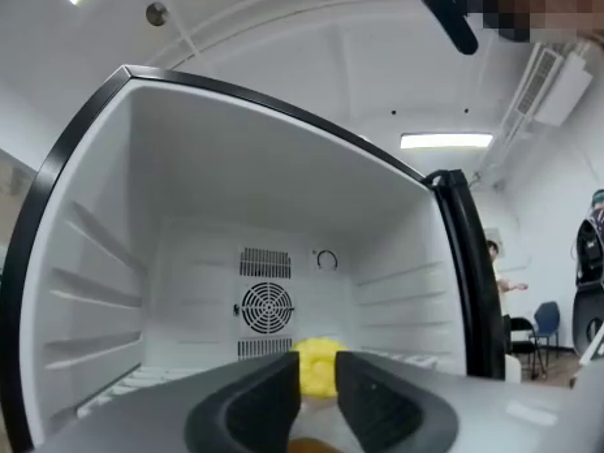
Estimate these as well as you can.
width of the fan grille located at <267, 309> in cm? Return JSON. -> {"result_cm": 8.3}
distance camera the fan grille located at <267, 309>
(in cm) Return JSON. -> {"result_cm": 30.4}
